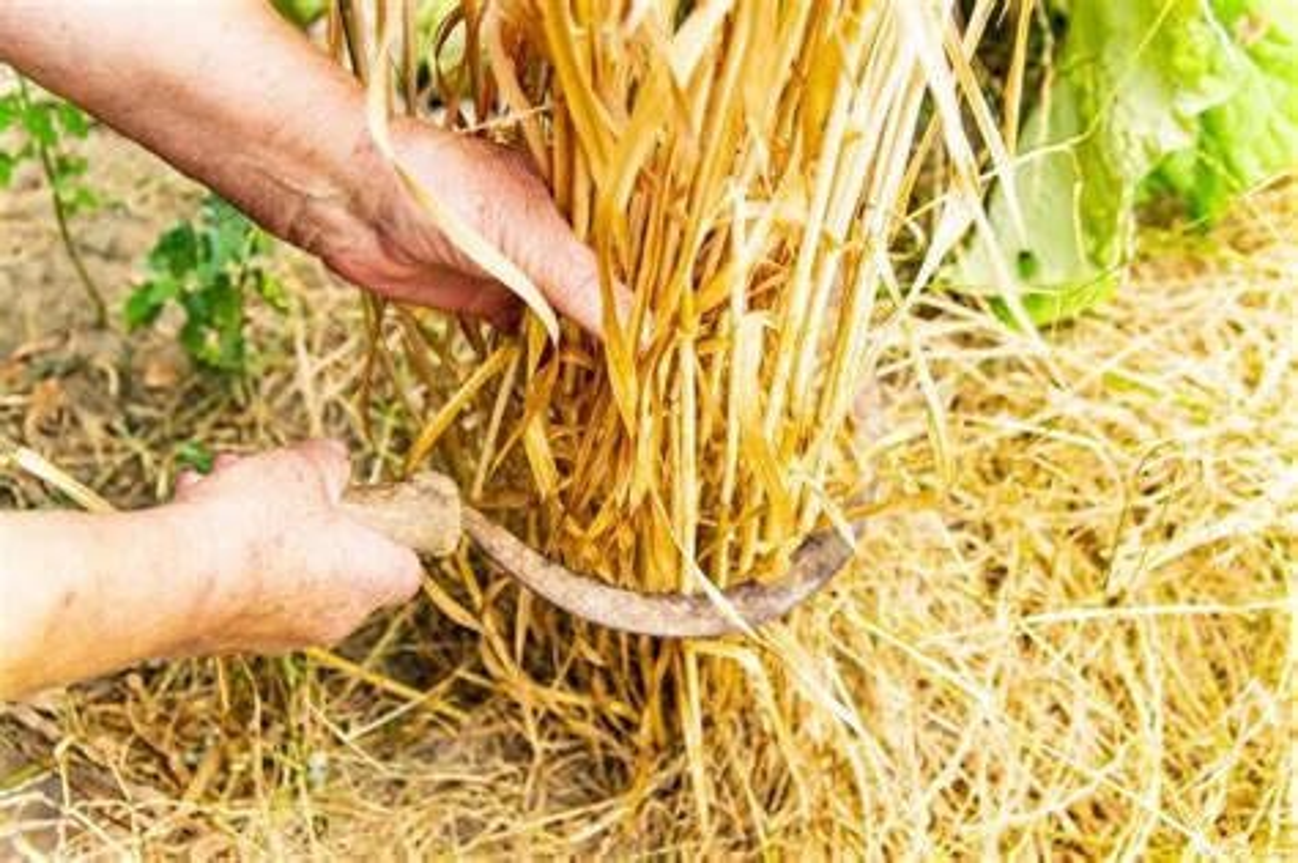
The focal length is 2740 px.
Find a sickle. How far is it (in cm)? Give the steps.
Position in the image: (579, 593)
Opposite edges: (343, 505), (798, 604)
Size in the image = √((798 - 343)² + (604 - 505)²) = 466 px
Real size ≈ 20.0 cm
Distance from the camera = focal length · real size / size in the image = 2740 · 20.0 / 466 = 117.6 cm
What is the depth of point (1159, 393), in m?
1.469
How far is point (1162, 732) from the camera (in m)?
1.346
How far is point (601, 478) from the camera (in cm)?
116.5
